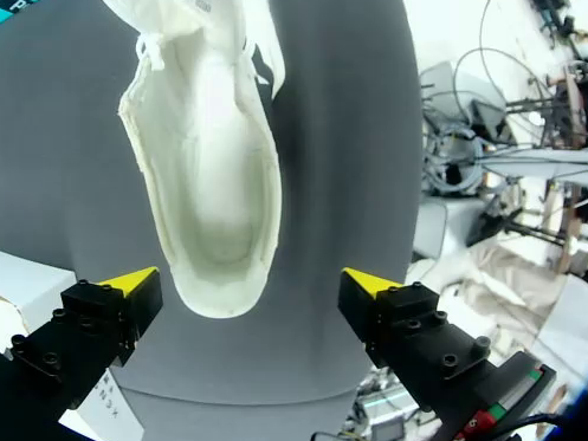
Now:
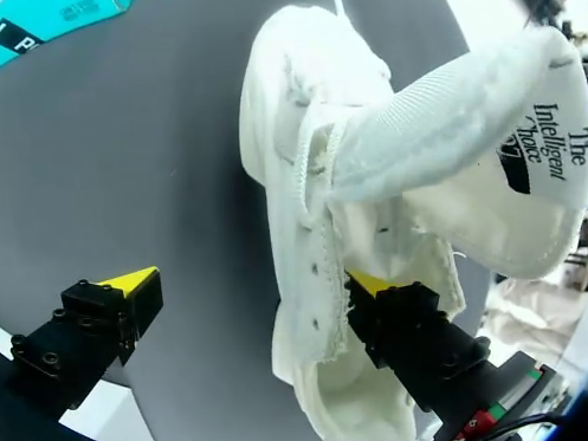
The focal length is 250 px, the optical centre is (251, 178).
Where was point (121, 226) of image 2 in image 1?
[76, 120]
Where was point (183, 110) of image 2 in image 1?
[125, 36]
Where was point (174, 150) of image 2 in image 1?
[115, 63]
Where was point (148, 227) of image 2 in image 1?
[93, 118]
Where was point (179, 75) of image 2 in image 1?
hidden
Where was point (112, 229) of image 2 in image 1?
[70, 124]
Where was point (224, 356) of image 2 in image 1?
[139, 226]
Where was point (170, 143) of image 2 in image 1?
[114, 58]
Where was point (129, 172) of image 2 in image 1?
[85, 81]
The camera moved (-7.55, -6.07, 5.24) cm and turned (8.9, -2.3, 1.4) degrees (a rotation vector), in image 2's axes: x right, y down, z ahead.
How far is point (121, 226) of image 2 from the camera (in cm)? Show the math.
Same point in image 1: (76, 120)
Lens distortion: too large to triangulate
Depth by eye ≈ 17.4 cm
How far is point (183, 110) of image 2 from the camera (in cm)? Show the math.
Same point in image 1: (125, 36)
Lens distortion: too large to triangulate
Depth by eye ≈ 18.1 cm
